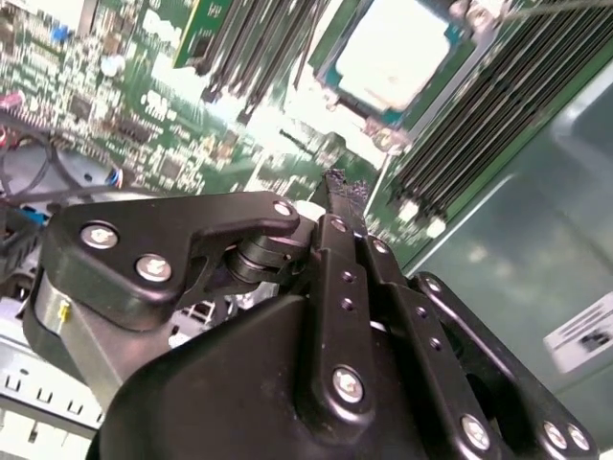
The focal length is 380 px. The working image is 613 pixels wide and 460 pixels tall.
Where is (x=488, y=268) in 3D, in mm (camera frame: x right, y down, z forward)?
(93, 21, 190)

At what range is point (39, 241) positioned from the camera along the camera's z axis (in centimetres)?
20.8

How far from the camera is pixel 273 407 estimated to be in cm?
6.1

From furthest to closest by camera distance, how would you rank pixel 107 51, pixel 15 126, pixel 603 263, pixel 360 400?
pixel 15 126
pixel 107 51
pixel 603 263
pixel 360 400

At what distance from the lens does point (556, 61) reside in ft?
0.597

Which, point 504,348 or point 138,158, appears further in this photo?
point 138,158

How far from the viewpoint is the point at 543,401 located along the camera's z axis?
8.8 centimetres

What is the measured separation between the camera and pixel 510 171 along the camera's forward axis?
0.210 metres

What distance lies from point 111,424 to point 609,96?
23.2cm

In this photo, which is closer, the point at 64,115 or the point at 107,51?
the point at 107,51

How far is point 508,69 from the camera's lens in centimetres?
18.6

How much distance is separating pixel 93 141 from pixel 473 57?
0.707 feet

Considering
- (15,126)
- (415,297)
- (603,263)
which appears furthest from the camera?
(15,126)

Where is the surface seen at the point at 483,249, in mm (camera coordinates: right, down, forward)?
(95, 11, 202)

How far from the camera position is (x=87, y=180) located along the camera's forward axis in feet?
0.839

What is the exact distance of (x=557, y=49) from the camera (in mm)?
179

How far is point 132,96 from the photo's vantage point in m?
0.209

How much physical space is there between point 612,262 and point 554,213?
39mm

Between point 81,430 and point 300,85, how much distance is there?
25.3 cm

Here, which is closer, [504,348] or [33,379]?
[504,348]

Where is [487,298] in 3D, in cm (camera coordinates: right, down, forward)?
(8.8, 3.4, 18.2)

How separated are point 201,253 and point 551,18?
0.625 ft

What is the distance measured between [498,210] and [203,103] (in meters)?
0.171
